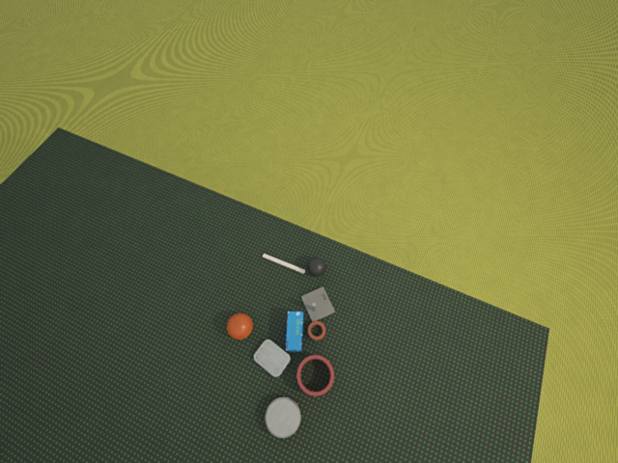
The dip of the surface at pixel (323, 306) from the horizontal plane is 0 degrees.
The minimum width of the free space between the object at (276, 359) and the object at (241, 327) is 4.2 centimetres.
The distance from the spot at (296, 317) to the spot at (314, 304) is 5.8 centimetres.
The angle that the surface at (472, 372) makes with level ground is 0 degrees.
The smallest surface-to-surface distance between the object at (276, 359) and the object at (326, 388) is 2.9 centimetres.
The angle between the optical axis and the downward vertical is 25 degrees.
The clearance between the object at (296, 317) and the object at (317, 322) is 1.5 centimetres.
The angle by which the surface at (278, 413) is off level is 0 degrees.
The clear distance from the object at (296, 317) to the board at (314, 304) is 1.6 centimetres.
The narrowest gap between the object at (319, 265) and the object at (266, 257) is 1.1 centimetres.
